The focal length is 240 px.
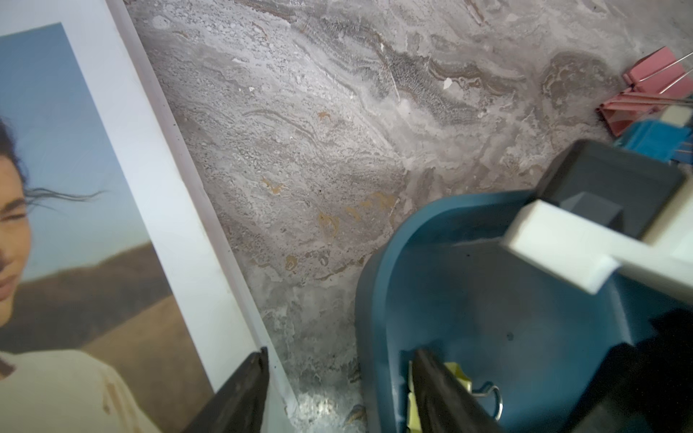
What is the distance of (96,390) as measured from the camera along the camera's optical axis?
0.279ft

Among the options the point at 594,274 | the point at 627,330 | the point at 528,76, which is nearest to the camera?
the point at 594,274

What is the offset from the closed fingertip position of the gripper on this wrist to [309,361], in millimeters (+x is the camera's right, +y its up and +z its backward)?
(-19, -27, -43)

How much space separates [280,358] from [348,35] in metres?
0.214

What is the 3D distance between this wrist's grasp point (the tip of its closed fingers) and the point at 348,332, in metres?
0.053

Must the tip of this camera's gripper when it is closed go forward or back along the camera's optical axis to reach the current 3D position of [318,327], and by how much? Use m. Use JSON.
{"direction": "forward", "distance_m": 0.047}

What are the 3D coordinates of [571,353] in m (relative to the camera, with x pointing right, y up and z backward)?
(0.167, -0.093, -0.175)

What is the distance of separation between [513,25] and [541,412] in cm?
30.4

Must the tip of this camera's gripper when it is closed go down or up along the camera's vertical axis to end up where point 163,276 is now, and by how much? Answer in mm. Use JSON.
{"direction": "up", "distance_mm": 28}

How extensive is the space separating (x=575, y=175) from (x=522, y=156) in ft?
0.461

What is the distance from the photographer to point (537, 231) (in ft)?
0.276

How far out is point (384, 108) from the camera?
0.181 m

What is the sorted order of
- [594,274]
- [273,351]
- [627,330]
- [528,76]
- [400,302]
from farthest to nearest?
1. [528,76]
2. [627,330]
3. [400,302]
4. [273,351]
5. [594,274]

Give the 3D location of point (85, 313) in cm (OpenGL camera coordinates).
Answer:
(-9.4, -3.3, -8.8)

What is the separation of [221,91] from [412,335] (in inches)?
7.49

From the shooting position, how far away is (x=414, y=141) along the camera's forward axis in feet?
0.596

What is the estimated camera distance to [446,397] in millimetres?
67

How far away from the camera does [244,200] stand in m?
0.146

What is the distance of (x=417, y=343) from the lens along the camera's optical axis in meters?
0.152

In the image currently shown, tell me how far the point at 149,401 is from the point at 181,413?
0.012 metres

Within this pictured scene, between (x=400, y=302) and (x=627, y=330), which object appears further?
(x=627, y=330)

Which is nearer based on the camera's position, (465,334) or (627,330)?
(465,334)

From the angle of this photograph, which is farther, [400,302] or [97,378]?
[400,302]

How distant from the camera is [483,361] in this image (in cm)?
16.0

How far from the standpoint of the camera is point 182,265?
0.317 feet

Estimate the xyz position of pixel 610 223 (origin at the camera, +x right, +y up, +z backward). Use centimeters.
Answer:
(8.6, -0.2, -7.8)

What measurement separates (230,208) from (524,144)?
0.237 m
